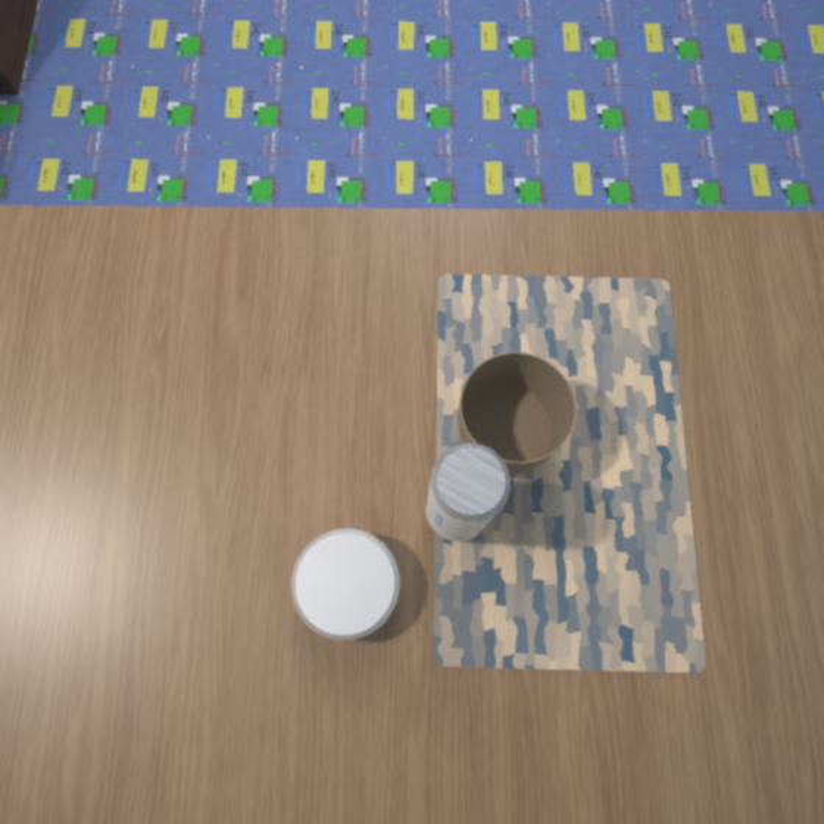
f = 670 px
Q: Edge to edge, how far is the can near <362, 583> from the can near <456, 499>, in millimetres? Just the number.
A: 40
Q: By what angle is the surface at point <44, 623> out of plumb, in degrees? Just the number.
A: 90
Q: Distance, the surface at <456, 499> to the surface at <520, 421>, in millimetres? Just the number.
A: 169
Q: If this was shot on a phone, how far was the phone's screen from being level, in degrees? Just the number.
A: 17
